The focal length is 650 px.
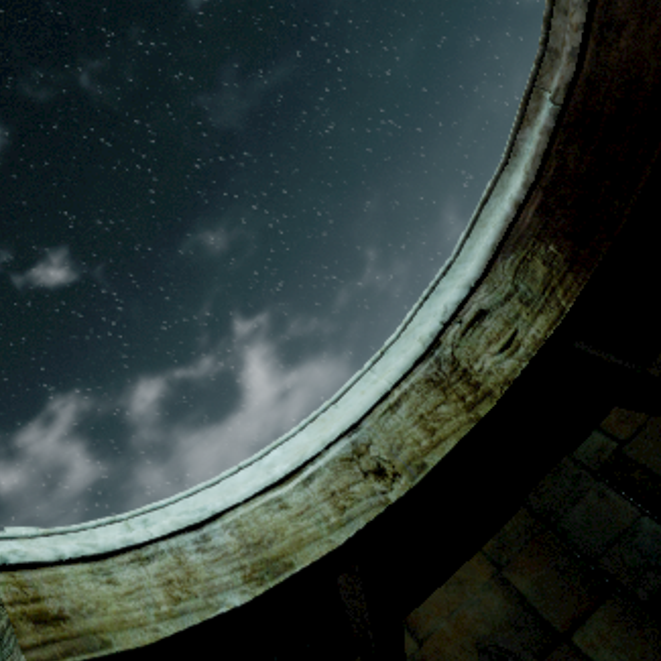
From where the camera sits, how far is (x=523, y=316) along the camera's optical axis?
10.2ft

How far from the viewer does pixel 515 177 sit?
3.19 m

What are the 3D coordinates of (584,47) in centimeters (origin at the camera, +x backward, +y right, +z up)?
(-272, 93, 108)

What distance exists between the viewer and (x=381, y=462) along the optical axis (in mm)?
3122

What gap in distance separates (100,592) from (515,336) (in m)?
2.08

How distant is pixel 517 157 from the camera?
3.18 meters

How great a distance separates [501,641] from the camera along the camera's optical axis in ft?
16.7

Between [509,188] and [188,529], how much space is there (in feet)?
7.02

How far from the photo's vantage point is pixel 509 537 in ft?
18.0

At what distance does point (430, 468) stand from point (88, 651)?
5.39ft

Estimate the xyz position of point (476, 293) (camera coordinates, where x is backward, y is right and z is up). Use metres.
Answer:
(-3.25, 0.65, 0.17)

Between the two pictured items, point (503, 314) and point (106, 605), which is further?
point (503, 314)

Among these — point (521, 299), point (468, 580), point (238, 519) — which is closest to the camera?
point (238, 519)

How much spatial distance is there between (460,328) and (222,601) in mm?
1653

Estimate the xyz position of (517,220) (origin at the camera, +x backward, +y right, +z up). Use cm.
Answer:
(-314, 80, 49)

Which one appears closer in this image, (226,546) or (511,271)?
(226,546)

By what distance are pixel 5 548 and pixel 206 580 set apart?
82 cm

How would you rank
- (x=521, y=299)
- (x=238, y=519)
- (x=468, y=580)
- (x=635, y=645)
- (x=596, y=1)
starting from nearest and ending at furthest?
1. (x=596, y=1)
2. (x=238, y=519)
3. (x=521, y=299)
4. (x=635, y=645)
5. (x=468, y=580)

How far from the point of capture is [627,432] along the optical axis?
5431mm

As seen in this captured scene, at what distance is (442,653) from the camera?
514 cm

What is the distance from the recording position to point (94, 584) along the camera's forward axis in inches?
93.5

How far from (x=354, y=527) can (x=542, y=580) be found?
2.96 metres

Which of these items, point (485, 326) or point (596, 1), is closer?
point (596, 1)
